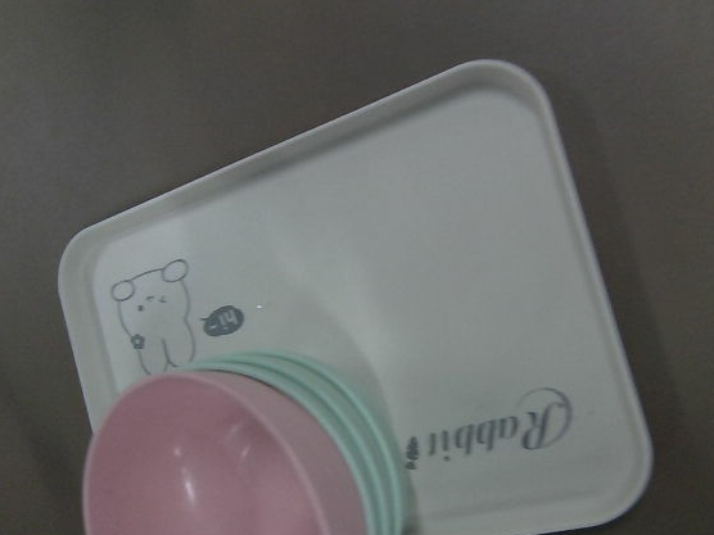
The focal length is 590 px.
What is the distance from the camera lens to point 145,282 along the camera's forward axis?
366 millimetres

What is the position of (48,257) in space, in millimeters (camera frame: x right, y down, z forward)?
(-202, -7, 398)

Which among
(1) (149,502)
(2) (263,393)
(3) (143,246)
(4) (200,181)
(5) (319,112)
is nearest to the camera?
(2) (263,393)

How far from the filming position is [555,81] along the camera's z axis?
276 millimetres

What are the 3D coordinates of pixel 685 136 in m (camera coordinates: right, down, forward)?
(0.144, -0.057, 0.255)

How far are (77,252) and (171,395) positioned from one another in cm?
16.3

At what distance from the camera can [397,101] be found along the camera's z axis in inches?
11.85

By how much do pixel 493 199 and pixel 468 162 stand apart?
0.023 m

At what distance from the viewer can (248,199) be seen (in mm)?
338

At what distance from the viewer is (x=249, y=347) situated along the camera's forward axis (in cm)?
33.8

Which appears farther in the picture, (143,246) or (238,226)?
(143,246)

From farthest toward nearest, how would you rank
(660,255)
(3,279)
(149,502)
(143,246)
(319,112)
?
(3,279) > (143,246) > (319,112) > (149,502) > (660,255)

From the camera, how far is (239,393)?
0.220 m

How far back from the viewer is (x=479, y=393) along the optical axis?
11.35 inches

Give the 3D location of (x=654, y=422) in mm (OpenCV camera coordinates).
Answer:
(133, 70, 260)

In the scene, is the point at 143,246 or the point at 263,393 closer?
the point at 263,393

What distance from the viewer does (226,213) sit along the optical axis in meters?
0.344

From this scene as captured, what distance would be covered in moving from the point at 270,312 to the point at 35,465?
0.210m

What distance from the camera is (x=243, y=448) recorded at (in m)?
0.304

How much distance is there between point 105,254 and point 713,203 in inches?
13.23

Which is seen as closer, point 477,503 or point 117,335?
point 477,503

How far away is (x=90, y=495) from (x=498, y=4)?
0.966 feet

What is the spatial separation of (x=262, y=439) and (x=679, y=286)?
0.212 meters
